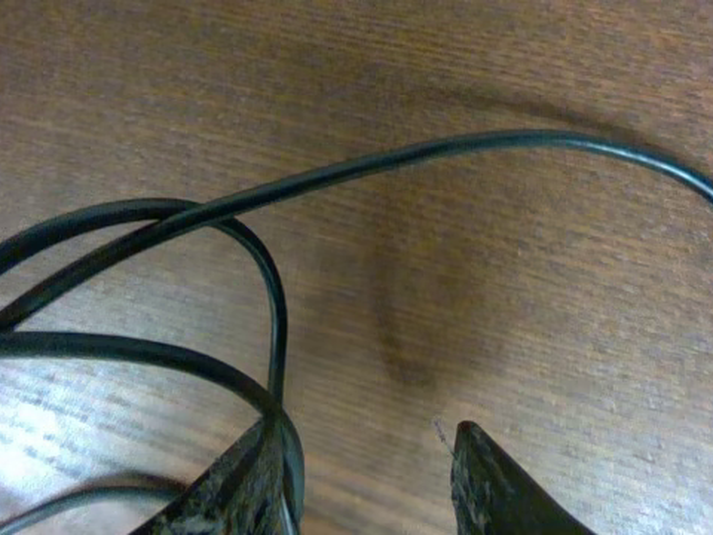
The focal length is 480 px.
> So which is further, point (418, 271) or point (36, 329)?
Point (36, 329)
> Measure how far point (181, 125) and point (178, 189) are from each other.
1.7 centimetres
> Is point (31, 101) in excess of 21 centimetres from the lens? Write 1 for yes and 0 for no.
0
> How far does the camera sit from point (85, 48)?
13.5 centimetres
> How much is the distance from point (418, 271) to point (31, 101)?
12.0 centimetres
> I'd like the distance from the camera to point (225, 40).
12.5 centimetres
